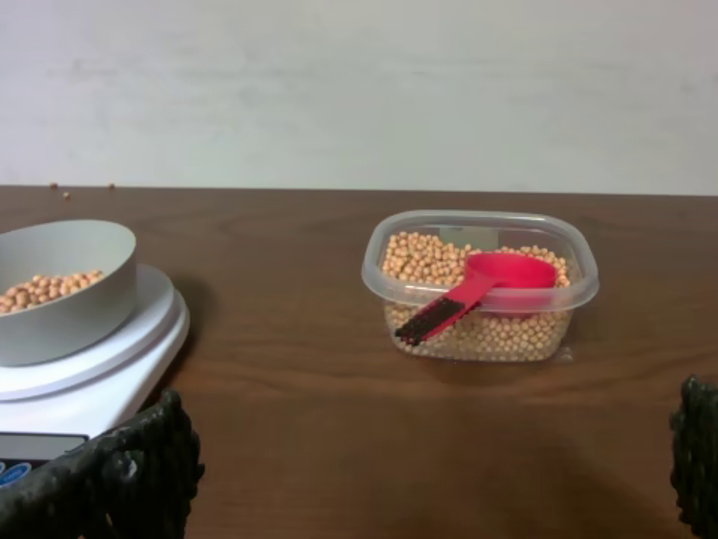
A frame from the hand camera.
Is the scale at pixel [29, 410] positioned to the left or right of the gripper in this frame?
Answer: left
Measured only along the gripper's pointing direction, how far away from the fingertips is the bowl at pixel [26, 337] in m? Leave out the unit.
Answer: 0.154
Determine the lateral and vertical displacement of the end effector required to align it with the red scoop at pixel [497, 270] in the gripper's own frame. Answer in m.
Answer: 0.047 right; 0.067 down
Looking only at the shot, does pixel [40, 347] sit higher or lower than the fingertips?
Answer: higher
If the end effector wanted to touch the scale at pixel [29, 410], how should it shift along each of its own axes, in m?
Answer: 0.233 left; 0.123 down; 0.148 forward
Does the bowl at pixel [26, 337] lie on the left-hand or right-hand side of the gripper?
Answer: left
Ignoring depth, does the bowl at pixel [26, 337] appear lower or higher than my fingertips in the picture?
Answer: higher
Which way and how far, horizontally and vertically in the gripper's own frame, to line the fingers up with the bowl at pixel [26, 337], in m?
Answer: 0.223 left; 0.076 down
